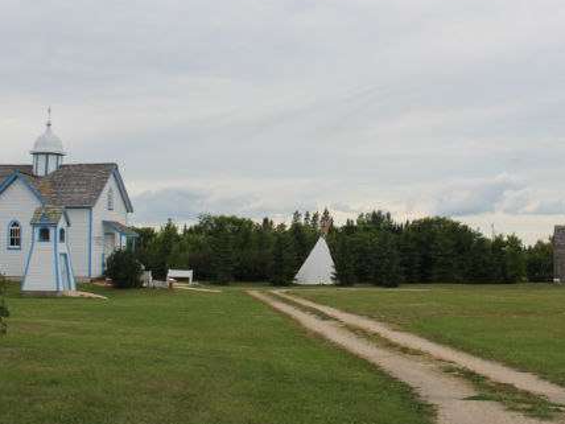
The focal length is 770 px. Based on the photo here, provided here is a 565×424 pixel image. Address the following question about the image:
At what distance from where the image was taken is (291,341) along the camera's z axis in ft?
64.9

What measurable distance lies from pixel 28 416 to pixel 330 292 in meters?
38.1

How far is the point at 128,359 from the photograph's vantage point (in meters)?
14.0

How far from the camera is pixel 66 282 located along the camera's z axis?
36415 millimetres

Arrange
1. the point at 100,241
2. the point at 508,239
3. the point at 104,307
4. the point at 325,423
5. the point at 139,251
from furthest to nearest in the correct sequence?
the point at 508,239 → the point at 139,251 → the point at 100,241 → the point at 104,307 → the point at 325,423

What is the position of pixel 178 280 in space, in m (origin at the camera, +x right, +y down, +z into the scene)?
(-7.28, 4.86, 55.36)

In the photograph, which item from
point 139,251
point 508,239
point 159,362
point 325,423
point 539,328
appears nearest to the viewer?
point 325,423

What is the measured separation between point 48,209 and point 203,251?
1122 inches

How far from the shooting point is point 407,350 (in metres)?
18.2

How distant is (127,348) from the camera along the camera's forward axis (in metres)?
16.1

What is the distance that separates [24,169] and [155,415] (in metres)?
42.8

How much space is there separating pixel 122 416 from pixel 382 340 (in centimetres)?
1192

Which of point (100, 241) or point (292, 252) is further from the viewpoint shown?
point (292, 252)

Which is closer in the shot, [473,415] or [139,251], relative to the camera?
[473,415]

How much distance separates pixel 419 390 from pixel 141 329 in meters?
10.3

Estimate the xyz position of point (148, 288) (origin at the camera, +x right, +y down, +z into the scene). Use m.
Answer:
(-7.43, 4.28, 43.77)

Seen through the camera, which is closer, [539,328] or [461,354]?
[461,354]

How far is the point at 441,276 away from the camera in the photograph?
69157 millimetres

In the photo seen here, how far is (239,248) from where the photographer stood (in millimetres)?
67839

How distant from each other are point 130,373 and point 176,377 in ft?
2.37

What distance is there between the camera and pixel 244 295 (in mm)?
41539

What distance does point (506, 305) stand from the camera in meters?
34.6

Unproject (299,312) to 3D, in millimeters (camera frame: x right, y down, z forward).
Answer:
(653, 3882, 29912)
